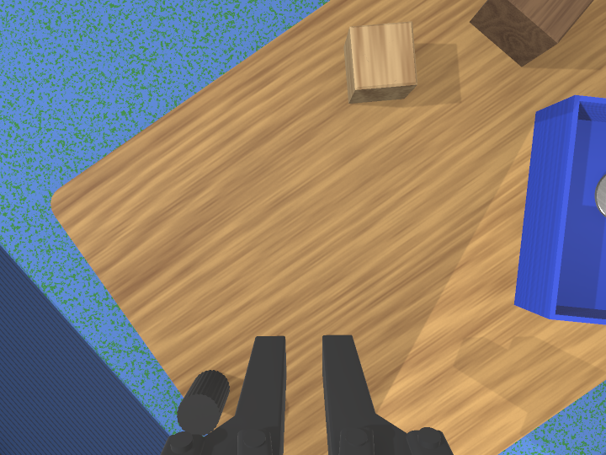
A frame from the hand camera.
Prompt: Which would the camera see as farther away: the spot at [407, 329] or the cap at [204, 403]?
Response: spot at [407, 329]

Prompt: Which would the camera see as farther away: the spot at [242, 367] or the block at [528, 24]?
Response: spot at [242, 367]

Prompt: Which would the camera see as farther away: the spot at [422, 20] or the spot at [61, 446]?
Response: spot at [61, 446]

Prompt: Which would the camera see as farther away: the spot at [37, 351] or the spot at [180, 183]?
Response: spot at [37, 351]

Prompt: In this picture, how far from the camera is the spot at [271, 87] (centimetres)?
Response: 22.3

